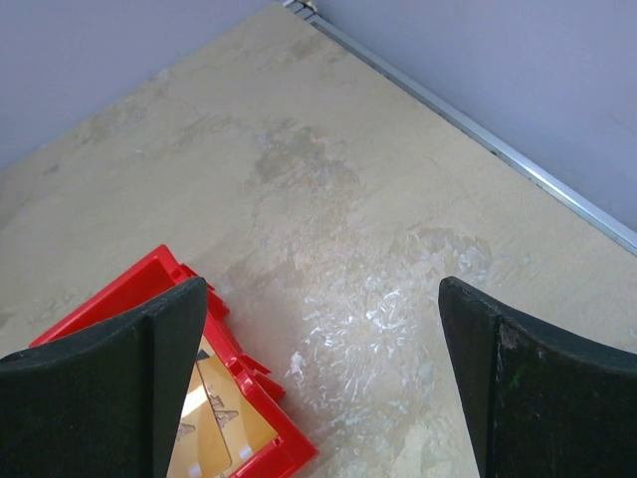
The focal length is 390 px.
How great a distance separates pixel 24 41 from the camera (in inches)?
18.73

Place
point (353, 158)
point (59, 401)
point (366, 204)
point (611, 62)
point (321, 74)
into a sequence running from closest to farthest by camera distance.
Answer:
point (59, 401) → point (611, 62) → point (366, 204) → point (353, 158) → point (321, 74)

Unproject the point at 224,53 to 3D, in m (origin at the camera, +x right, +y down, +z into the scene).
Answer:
(-0.144, -0.273, 0.555)

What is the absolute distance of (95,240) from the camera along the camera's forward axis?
1.412ft

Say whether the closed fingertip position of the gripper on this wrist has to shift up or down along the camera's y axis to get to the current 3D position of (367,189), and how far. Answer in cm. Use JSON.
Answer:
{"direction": "up", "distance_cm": 6.7}

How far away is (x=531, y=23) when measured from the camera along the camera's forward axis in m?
0.287

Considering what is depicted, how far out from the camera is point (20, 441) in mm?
61

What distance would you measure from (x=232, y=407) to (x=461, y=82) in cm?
37.2

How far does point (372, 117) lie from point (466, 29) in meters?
0.117

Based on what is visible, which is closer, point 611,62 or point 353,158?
point 611,62

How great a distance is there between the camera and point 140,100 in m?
0.550

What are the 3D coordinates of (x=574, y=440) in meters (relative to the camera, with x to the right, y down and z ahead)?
(0.045, 0.036, 0.070)

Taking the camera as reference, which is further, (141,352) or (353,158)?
(353,158)

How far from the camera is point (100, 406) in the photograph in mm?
79

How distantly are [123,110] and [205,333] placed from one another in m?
0.442

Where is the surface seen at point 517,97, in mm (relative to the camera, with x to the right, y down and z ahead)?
(170, -131, 344)

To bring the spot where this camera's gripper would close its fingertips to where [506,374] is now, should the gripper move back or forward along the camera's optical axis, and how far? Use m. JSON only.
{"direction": "back", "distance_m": 0.054}

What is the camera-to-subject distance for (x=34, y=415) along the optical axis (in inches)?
2.43

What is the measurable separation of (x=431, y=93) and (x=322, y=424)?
0.358 meters

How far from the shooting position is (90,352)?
81 millimetres

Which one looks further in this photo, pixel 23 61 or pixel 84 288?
pixel 23 61

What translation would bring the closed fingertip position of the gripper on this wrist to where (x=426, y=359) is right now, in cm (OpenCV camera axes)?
(7.4, 6.8, 13.2)

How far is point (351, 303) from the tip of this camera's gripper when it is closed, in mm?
172

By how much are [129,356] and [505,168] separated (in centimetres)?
33.8

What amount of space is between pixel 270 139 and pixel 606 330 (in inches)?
13.96

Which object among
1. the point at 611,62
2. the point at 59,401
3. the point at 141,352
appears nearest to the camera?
the point at 59,401

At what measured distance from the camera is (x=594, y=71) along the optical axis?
0.876ft
